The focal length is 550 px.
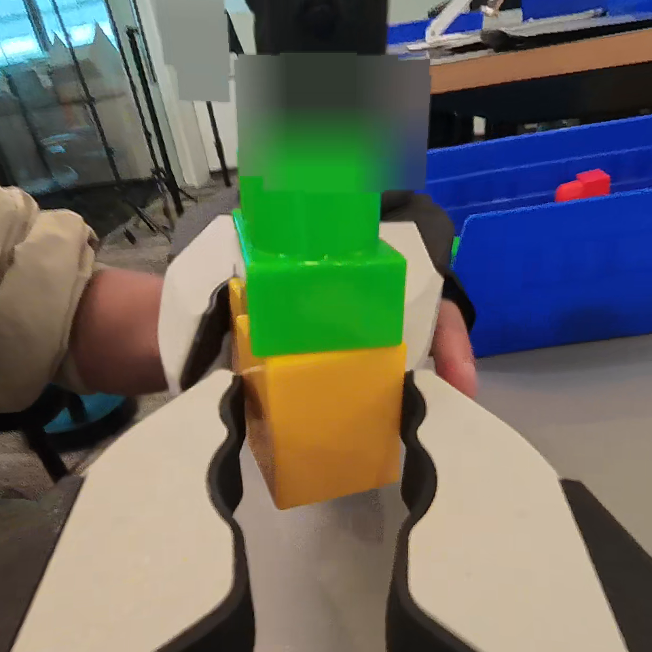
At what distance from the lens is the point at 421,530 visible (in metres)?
0.078

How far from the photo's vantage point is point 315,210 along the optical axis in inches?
4.11

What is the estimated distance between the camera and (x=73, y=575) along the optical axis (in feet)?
0.228

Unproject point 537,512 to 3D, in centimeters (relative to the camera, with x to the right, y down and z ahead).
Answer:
(3.3, 3.0, 8.2)

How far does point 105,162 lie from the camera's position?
14.701ft

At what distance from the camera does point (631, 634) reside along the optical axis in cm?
6.2

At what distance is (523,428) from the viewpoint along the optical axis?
0.310 metres

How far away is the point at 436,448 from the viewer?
9.6cm

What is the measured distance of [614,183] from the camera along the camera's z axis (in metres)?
0.536

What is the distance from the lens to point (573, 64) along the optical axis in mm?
705

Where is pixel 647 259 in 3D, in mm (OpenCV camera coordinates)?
(200, -37, 351)

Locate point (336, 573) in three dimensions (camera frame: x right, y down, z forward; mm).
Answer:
(5, 113, 232)
